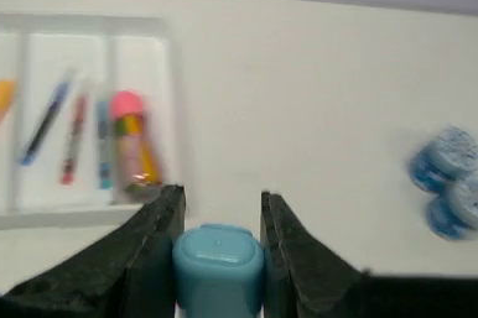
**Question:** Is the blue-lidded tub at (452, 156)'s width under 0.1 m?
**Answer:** Yes

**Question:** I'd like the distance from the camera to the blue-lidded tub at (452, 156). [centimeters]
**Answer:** 59.6 cm

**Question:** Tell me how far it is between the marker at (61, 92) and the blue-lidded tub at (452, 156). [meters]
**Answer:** 0.481 m

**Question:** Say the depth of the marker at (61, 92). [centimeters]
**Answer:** 57.9 cm

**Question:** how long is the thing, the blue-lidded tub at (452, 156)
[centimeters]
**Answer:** 9.3 cm

